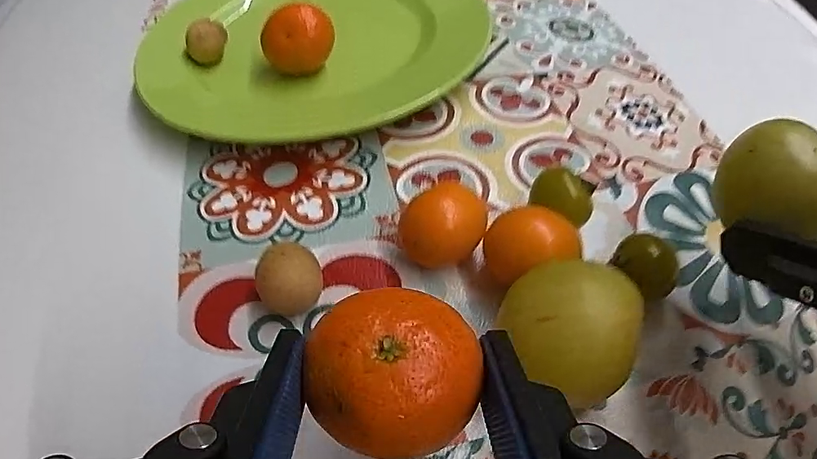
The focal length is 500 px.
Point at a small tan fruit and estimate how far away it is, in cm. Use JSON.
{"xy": [286, 278], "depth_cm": 17.5}
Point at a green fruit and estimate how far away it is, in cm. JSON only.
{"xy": [780, 174], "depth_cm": 12.3}
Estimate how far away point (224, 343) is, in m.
0.181
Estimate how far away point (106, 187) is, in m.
0.235
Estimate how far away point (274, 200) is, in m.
0.224
